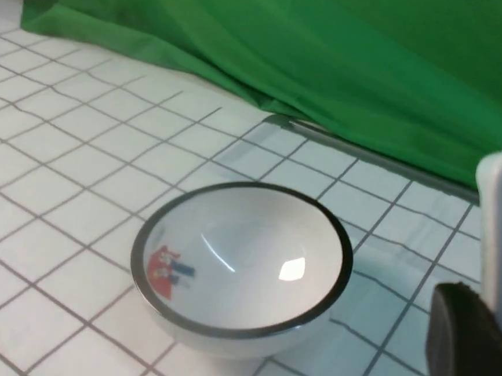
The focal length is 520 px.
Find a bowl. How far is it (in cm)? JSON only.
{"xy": [242, 249], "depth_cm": 31.2}
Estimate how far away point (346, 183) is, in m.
0.402
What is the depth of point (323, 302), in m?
0.251
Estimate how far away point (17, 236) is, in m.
0.345
